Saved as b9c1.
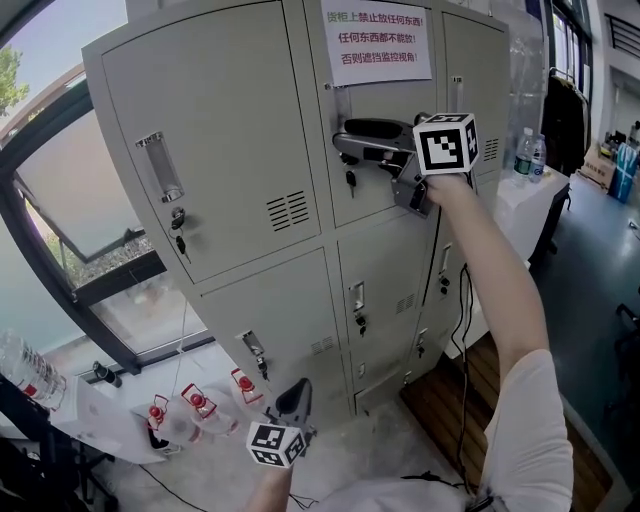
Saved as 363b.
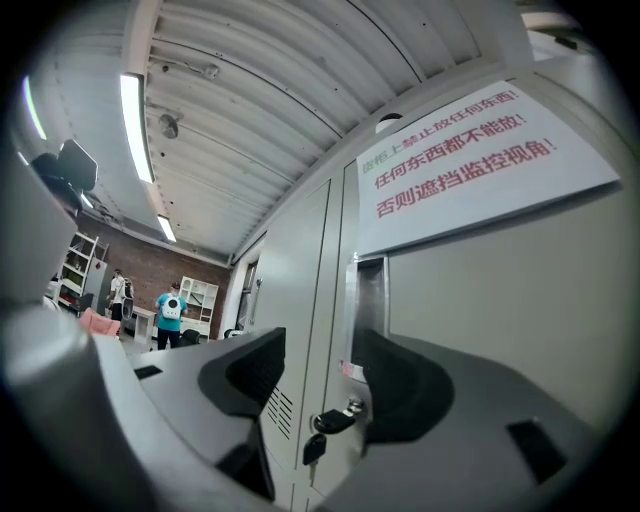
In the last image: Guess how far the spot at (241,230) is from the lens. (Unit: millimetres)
2731 mm.

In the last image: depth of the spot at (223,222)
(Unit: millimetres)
2485 mm.

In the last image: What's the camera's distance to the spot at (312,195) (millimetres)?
271 mm.

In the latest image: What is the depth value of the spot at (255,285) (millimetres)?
371 mm.

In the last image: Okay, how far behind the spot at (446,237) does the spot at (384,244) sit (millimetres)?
35 mm.

